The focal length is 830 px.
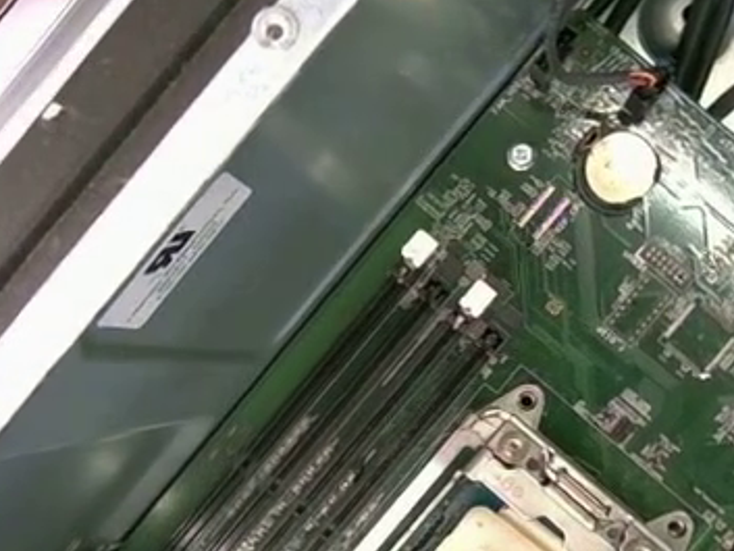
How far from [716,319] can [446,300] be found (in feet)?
0.254

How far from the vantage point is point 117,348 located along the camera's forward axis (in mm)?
137

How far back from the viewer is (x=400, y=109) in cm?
17.9

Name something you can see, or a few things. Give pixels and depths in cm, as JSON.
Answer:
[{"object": "case wall", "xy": [246, 136], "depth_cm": 9.4}]

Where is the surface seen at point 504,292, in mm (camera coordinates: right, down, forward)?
(39, 5, 235)

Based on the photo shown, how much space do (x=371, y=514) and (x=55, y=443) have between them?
0.108 metres

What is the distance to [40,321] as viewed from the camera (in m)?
0.092

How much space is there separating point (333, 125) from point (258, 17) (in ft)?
0.192

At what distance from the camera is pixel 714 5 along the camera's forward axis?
0.802ft

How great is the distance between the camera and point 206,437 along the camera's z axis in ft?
0.784

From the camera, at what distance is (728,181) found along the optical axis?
231 millimetres

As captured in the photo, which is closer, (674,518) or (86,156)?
(86,156)

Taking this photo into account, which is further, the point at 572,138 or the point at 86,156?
the point at 572,138

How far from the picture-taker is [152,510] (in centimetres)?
23.8

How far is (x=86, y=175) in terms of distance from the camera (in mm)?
93

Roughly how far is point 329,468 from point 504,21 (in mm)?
127

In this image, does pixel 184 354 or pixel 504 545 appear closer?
pixel 184 354

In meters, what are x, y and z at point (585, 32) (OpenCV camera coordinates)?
(0.063, -0.069, 0.240)
